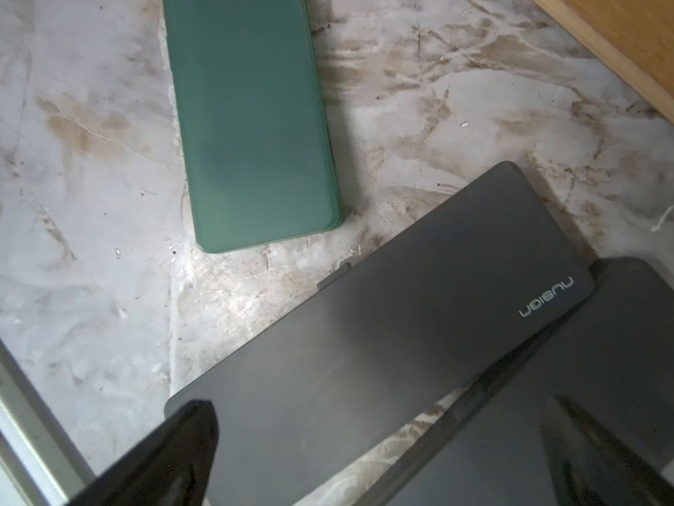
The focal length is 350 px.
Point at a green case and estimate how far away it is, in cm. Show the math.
Pixel: (249, 100)
Endpoints: (174, 82), (314, 62)
Size in pixels = sqrt((314 - 174)^2 + (82 - 62)^2) = 141 px
Physical size: about 7.2 cm
Distance = focal length * physical size / size in pixels = 350 * 7.2 / 141 = 17.9 cm
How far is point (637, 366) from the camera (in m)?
0.149
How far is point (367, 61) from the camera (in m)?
0.194
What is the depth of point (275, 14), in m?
0.175
